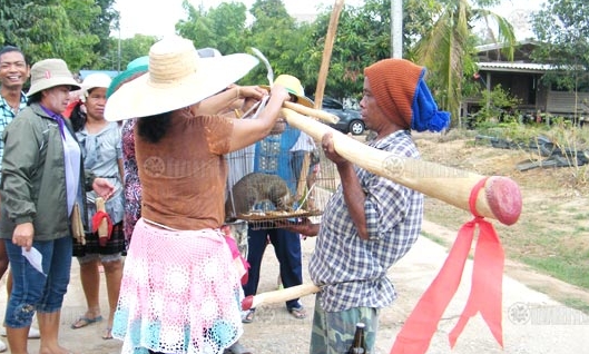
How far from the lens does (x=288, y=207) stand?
329 cm

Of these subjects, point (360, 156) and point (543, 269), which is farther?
point (543, 269)

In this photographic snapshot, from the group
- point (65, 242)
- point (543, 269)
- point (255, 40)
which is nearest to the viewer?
point (65, 242)

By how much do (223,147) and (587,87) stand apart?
2539 centimetres

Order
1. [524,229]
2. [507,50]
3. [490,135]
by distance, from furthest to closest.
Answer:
[507,50], [490,135], [524,229]

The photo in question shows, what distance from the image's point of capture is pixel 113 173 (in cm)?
427

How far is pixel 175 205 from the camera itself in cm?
233

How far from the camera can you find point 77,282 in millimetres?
5621

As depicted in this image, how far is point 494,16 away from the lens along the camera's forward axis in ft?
56.9

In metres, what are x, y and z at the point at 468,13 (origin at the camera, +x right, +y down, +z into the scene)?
(4.85, -4.55, 17.10)

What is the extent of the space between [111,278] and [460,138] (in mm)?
15045

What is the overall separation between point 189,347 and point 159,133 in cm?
82

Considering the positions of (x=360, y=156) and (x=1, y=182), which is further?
(x=1, y=182)

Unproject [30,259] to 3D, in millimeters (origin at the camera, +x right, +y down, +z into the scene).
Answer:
(-1406, 442, 3329)

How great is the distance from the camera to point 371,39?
20046mm

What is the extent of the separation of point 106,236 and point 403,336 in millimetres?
2650

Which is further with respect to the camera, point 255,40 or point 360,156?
point 255,40

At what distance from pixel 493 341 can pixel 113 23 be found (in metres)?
42.6

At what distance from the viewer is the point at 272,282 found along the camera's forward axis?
568cm

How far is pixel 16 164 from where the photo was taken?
10.7ft

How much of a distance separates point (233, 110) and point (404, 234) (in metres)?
1.14

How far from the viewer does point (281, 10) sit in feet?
109

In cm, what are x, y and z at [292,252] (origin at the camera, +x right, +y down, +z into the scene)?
(-2, 55, 456)
